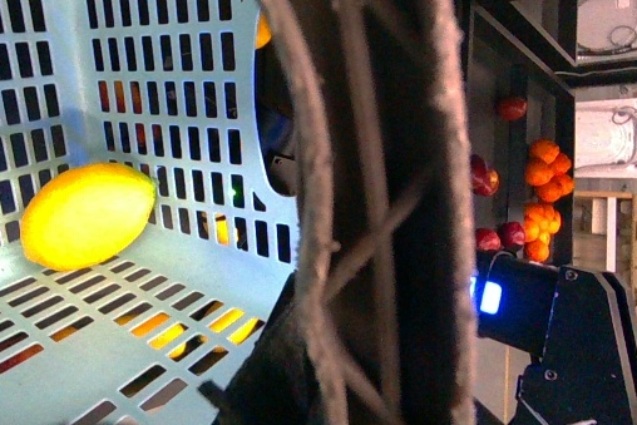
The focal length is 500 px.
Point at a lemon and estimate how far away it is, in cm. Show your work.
Pixel: (85, 216)
Endpoints: (21, 231), (154, 200)
Apparent size = √((154 − 21)² + (231 − 200)²) = 137 px
Physical size ≈ 8.0 cm
Depth = focal length × physical size / apparent size = 500 × 8.0 / 137 = 29.2 cm
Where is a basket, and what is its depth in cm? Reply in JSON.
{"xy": [67, 21], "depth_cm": 31.6}
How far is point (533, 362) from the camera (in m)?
0.241
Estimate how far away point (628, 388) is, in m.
0.210
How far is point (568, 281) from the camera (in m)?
0.243
